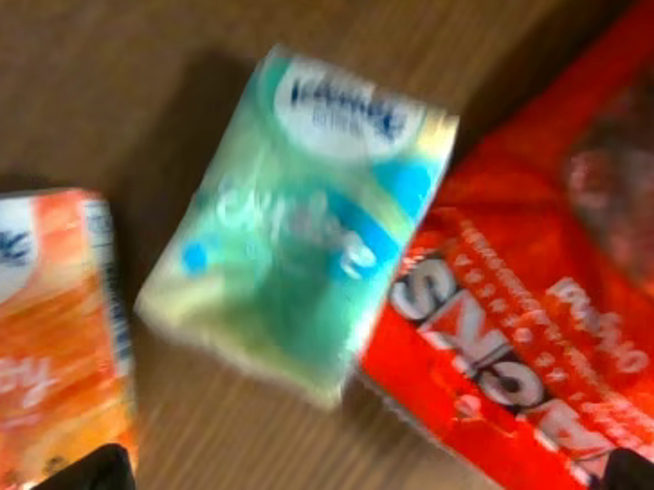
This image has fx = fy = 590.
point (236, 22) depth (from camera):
170 millimetres
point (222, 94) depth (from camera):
170 millimetres
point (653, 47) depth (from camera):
163 millimetres
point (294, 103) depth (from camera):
141 millimetres
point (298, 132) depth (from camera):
139 millimetres
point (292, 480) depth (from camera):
178 millimetres
